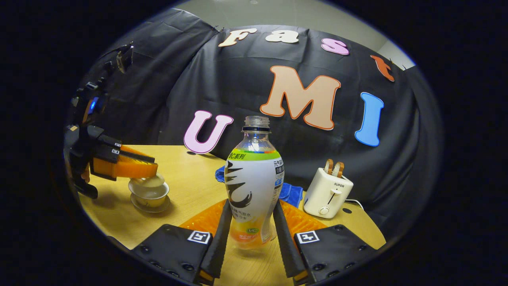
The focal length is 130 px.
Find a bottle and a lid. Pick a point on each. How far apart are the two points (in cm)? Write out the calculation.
Bottle: pixel (254, 186), depth ≈ 10.4 cm
Lid: pixel (147, 181), depth ≈ 15.8 cm
Difference in the image plane ≈ 19.0 cm
Depth difference = 15.8 - 10.4 = 5.4 cm
Distance = √(difference in the image plane² + depth difference²) = √(19.0² + 5.4²) = 19.8 cm
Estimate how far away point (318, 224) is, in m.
0.080
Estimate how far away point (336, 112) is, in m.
0.515
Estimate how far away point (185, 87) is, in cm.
77.6
